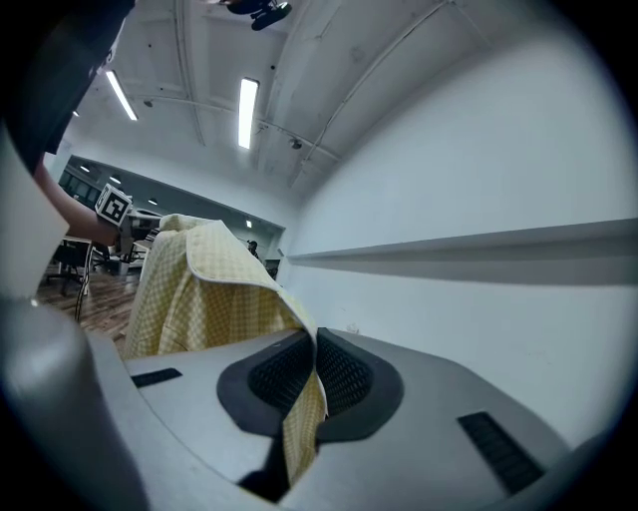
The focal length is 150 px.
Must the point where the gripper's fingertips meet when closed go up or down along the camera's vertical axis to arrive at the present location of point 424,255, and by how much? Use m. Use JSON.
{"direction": "up", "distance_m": 0.049}

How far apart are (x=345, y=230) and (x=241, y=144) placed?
2.252m

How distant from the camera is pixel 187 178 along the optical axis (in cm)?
264.2

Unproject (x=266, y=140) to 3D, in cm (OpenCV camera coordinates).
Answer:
(-92.4, -209.2, 228.0)

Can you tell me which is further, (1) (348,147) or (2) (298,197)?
(2) (298,197)

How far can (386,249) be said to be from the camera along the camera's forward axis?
0.932 metres

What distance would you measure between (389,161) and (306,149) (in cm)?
184.7

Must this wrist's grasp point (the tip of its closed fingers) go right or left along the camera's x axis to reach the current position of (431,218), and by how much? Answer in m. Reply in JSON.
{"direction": "right", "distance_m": 0.568}

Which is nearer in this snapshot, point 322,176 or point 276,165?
point 322,176

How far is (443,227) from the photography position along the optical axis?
56.4cm

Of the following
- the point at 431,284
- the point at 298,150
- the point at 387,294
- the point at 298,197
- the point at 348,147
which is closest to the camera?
the point at 431,284

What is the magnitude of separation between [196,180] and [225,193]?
2.637 ft

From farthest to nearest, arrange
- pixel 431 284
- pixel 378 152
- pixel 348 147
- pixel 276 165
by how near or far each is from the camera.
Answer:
pixel 276 165, pixel 348 147, pixel 378 152, pixel 431 284

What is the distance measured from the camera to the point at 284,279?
3.411 m

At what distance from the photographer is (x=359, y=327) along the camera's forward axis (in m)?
1.037

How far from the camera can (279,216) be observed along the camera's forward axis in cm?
352.7

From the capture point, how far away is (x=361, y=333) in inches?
39.39

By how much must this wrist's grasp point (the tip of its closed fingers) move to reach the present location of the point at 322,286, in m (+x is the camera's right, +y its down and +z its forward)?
(0.066, 0.321, 1.646)

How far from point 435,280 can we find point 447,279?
0.065 m

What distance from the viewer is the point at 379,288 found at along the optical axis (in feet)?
3.231

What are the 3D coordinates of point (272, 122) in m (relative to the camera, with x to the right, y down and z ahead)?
(-0.694, -2.059, 1.839)

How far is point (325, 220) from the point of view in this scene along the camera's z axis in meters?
1.907

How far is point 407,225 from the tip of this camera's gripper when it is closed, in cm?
85.7

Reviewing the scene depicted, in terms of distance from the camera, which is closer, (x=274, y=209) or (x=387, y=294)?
(x=387, y=294)

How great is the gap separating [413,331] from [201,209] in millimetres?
5831

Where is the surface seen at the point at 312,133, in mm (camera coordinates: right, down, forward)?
(-81, -1993, 2072)

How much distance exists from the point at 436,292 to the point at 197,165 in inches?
182.69
